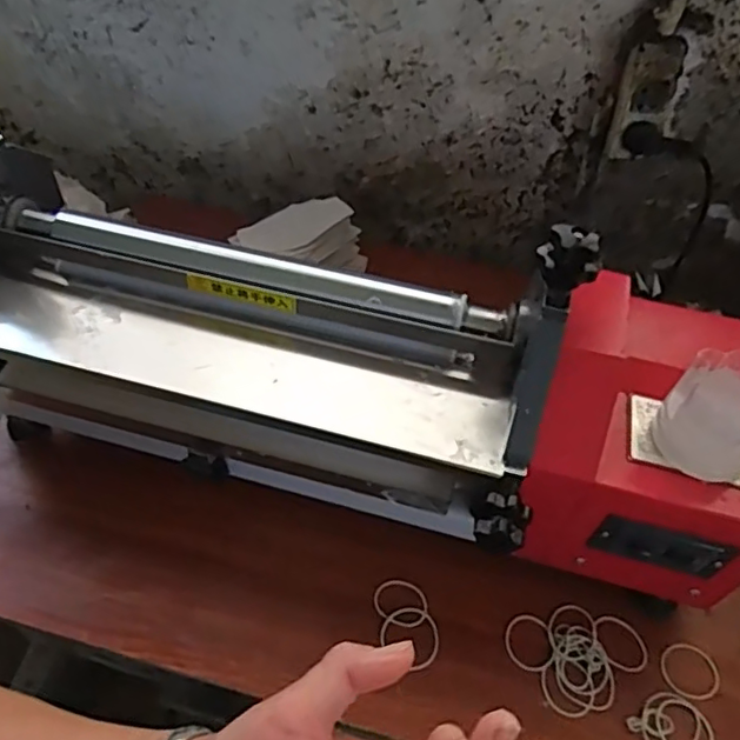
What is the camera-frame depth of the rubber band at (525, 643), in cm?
62.6
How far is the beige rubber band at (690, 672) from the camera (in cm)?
60.9
